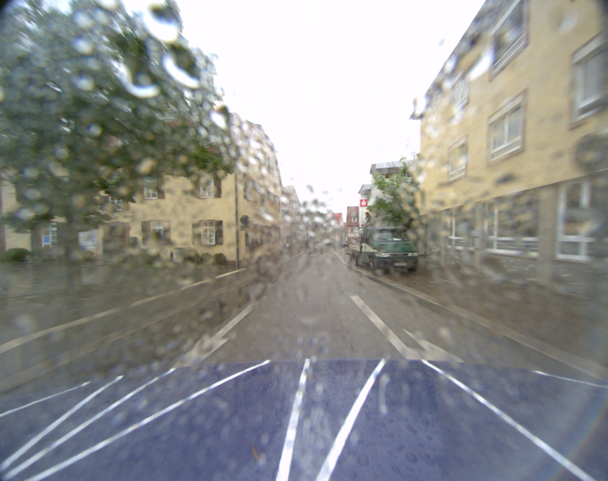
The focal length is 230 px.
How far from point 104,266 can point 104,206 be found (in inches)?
334

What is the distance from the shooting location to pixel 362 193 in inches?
1465

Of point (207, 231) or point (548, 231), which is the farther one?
point (207, 231)

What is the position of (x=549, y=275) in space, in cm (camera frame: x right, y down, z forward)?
(703, 102, 629)

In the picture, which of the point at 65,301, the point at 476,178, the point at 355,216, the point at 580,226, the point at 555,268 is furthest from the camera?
the point at 355,216

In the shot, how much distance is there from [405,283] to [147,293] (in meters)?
9.19

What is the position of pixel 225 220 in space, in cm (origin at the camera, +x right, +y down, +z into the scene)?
(-480, -119, 1400)

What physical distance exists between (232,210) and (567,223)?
46.5ft

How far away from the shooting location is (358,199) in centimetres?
3728

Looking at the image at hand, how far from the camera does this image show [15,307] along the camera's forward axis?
608cm

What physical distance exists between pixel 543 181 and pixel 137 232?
771 inches

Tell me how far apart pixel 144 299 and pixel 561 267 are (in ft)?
39.6

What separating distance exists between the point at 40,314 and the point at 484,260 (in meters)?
14.4

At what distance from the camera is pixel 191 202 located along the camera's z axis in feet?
46.7

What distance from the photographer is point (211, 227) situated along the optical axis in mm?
16417

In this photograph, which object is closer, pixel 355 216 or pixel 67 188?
pixel 67 188

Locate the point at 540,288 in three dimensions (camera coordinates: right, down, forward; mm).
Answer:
(7073, 1420, 6564)

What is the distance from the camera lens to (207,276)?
12684 millimetres

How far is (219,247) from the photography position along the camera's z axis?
46.4ft

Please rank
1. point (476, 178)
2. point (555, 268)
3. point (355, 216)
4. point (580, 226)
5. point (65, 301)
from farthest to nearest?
point (355, 216)
point (580, 226)
point (476, 178)
point (65, 301)
point (555, 268)

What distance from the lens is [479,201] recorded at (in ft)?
30.6

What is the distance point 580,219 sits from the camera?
1127cm

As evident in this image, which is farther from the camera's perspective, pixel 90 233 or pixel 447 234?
pixel 447 234
